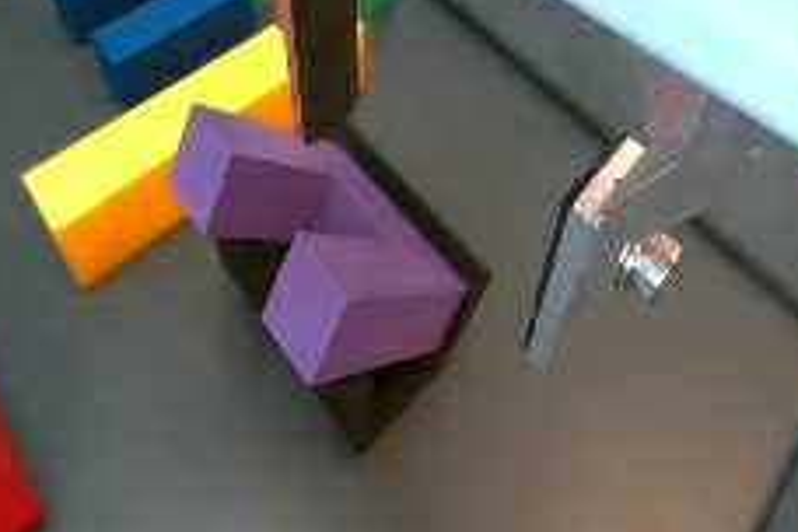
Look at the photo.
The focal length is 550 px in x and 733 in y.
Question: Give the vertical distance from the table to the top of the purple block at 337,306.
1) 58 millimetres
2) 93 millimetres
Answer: 2)

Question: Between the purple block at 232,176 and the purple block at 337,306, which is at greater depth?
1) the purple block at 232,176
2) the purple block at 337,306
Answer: 1)

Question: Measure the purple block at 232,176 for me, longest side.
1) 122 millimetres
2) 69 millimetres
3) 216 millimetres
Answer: 2)

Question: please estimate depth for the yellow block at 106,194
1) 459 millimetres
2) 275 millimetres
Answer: 2)

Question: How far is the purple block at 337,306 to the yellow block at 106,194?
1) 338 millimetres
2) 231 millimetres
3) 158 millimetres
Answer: 3)

